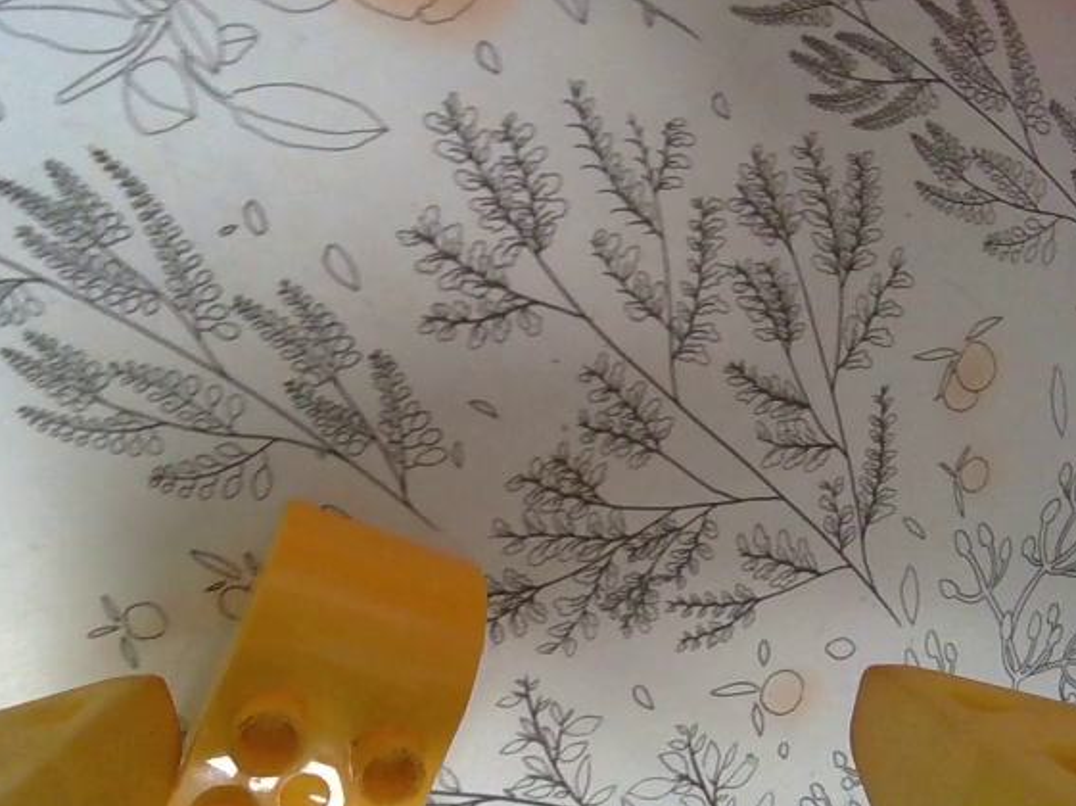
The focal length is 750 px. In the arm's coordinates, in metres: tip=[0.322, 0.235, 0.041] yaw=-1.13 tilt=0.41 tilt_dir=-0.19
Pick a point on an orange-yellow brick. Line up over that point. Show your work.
Orange-yellow brick: at (340, 712)
Spot straight below the gripper: (472, 629)
Gap right in the image ≈ -0.022 m
Gap up in the image ≈ -0.002 m
Image right, in the arm's axes = (cos(yaw), sin(yaw)) = (cos(-1.13), sin(-1.13)) = (0.427, -0.904)
Image up, in the arm's axes = (-sin(yaw), cos(yaw)) = (0.904, 0.427)
Move = gap right × image right + gap up × image up = -0.022 × (0.427, -0.904) + (-0.002) × (0.904, 0.427) = (-0.011, 0.019) m
Goal = tip + move = (0.322, 0.235) + (-0.011, 0.019) = (0.311, 0.254) m
Length of the move = √((-0.011)² + 0.019²) = 0.022 m
Already lined up (within 0.02 m)? 0.022 ≥ 0.02, so no
